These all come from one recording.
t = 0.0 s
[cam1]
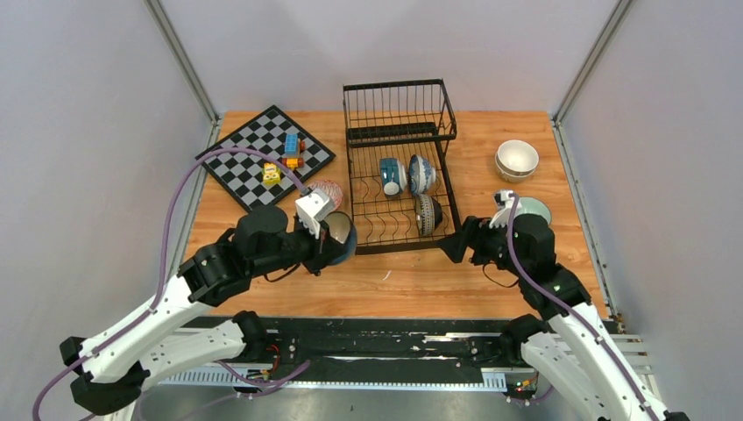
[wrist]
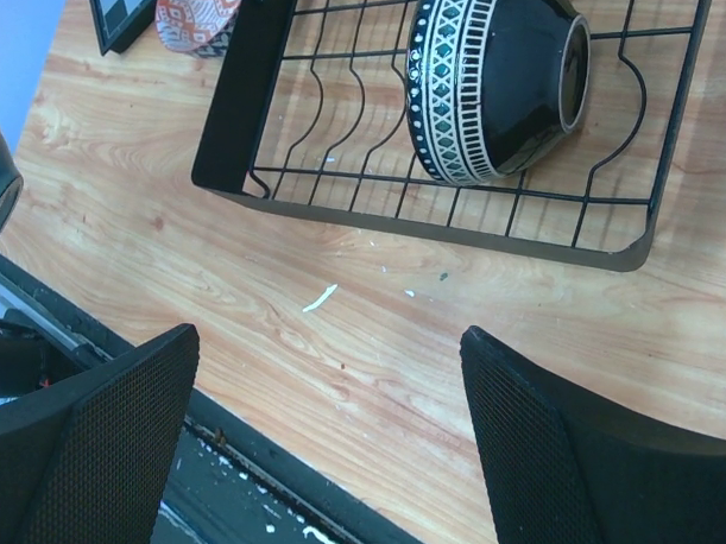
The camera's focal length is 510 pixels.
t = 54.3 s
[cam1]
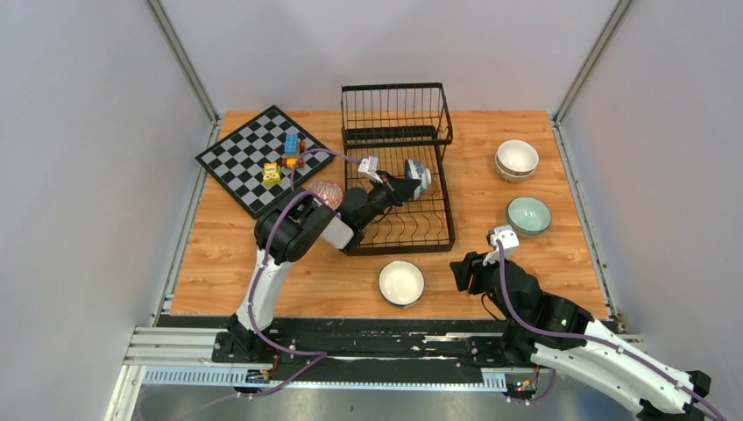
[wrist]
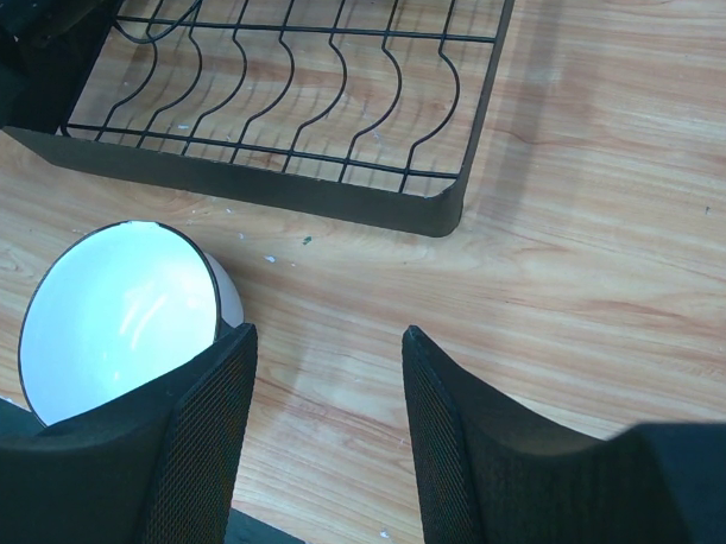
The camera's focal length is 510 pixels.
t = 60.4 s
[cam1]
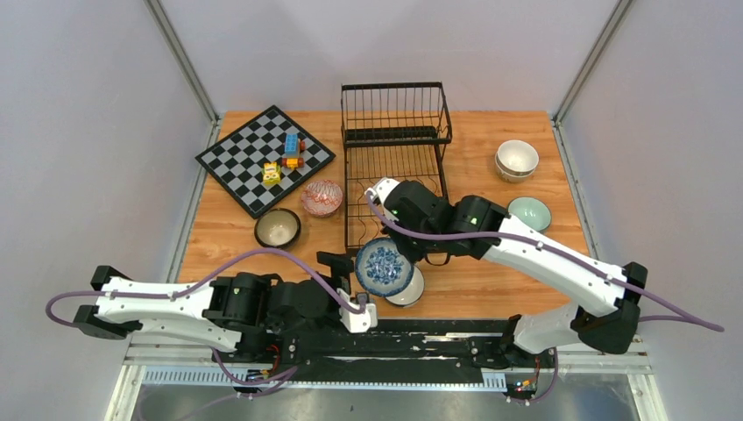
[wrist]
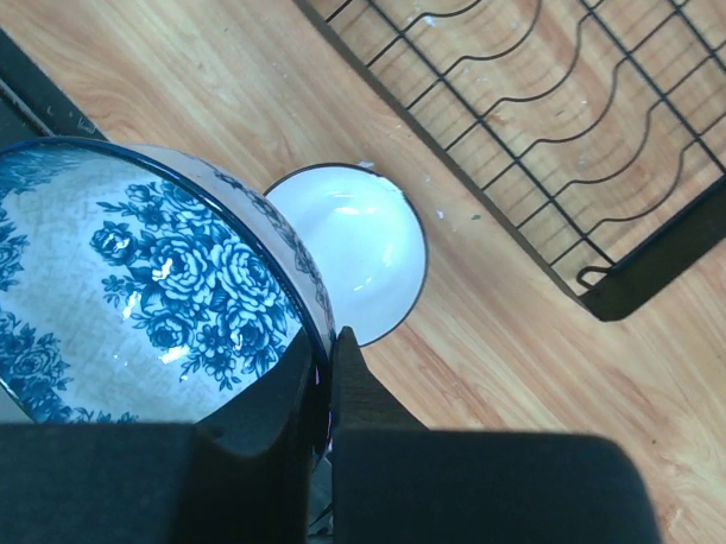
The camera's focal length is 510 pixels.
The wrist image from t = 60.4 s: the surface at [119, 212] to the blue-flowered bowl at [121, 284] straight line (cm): 3.0
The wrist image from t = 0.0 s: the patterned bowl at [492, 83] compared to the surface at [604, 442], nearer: surface at [604, 442]
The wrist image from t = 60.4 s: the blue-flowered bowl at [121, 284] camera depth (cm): 17.9
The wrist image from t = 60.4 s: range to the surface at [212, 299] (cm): 18.1
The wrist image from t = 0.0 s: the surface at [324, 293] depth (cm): 37.2
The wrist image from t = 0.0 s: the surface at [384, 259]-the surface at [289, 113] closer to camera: surface at [384, 259]
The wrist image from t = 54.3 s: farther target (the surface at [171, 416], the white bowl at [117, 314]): white bowl at [117, 314]
